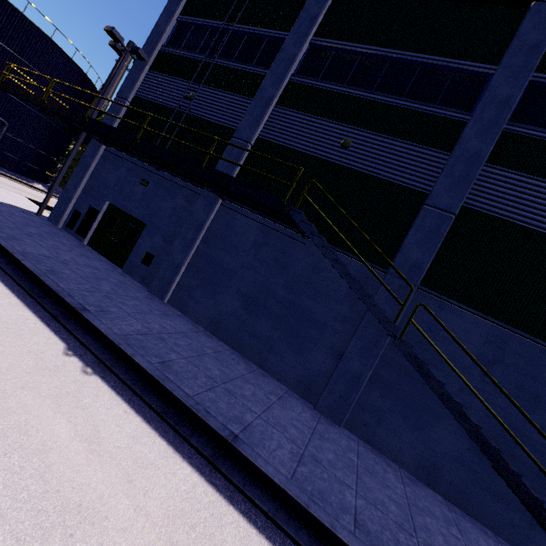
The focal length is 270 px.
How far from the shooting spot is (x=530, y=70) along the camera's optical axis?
8484 millimetres

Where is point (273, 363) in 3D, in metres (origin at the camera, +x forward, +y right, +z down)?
(9.55, 0.01, 3.15)

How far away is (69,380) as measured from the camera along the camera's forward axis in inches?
191

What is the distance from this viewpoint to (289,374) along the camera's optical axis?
367 inches

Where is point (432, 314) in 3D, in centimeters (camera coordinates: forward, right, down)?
(600, 352, 91)

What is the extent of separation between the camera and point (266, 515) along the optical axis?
4281 millimetres

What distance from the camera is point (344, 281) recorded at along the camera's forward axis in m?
9.30

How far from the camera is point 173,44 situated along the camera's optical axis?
14.2 m

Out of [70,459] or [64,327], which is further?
[64,327]

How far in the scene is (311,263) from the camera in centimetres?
976

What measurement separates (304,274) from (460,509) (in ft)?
25.6

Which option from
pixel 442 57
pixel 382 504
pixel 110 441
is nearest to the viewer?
pixel 110 441

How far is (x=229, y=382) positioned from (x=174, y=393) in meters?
2.02

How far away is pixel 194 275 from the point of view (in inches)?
440

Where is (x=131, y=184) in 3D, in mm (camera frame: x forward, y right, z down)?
(13180, -6816, -4263)

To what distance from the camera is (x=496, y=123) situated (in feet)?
27.9

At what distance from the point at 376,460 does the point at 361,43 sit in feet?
47.7

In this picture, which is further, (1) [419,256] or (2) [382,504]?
(1) [419,256]

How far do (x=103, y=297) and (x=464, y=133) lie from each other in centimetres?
1254

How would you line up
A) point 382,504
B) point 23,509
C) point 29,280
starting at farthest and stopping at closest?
point 29,280 → point 382,504 → point 23,509

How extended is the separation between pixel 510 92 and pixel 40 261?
1567 cm

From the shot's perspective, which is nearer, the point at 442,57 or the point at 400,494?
the point at 400,494

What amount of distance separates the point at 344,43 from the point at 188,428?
46.5 ft
